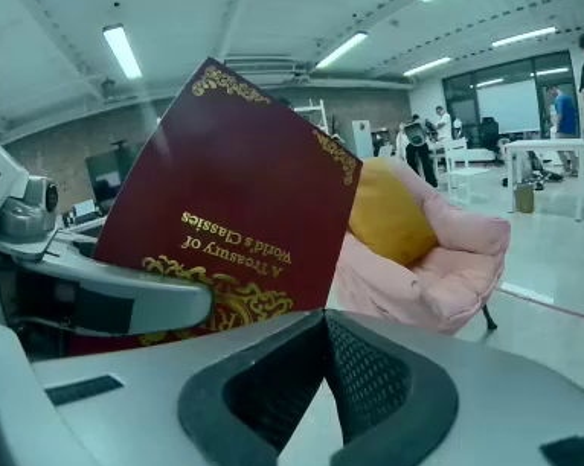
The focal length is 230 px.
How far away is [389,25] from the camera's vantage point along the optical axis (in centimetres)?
251.7

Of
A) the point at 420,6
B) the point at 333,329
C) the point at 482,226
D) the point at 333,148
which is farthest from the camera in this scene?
the point at 420,6

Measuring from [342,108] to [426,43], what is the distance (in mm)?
2243

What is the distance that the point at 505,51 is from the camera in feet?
9.094

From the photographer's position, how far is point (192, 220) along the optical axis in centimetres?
14.6

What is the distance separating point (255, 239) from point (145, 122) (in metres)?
4.654

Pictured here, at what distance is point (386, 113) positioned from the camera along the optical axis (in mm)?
4760

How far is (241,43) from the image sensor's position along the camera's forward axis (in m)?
2.764

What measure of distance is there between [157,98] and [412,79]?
5743mm

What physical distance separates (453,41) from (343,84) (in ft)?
8.138

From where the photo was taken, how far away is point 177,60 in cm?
279.7

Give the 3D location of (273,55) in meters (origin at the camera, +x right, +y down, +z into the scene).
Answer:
(-0.411, -3.015, 3.287)

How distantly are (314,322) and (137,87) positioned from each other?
482.6cm

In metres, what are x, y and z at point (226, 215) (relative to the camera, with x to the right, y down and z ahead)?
(-0.044, -0.011, 0.155)

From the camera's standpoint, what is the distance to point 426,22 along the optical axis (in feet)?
7.686

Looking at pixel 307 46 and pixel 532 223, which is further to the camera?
pixel 307 46

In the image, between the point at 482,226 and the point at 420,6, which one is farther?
the point at 420,6

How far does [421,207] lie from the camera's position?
96.9 centimetres

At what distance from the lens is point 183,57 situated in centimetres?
277.2

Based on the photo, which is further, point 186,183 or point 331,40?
point 331,40

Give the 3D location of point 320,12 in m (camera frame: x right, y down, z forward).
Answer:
(0.280, -2.891, 2.218)

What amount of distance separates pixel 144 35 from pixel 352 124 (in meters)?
4.074

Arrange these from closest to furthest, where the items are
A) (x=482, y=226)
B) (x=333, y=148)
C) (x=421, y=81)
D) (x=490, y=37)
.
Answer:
(x=333, y=148), (x=482, y=226), (x=490, y=37), (x=421, y=81)
